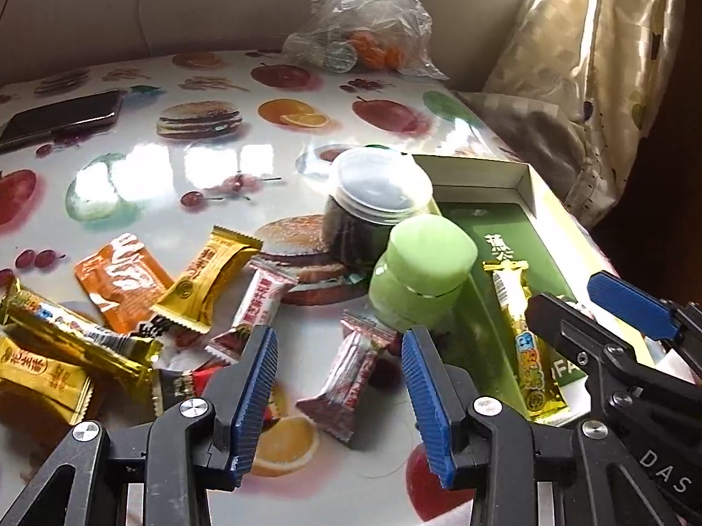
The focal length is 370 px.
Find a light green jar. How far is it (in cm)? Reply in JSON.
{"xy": [428, 259], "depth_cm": 19.8}
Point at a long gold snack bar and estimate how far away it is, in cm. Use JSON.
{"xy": [539, 388], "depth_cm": 19.8}
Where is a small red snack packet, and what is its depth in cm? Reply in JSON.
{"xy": [330, 410], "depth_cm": 18.3}
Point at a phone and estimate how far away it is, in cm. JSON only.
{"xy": [91, 112], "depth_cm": 33.6}
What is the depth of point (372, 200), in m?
0.229
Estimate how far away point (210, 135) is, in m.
0.348
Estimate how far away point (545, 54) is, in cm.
63.7
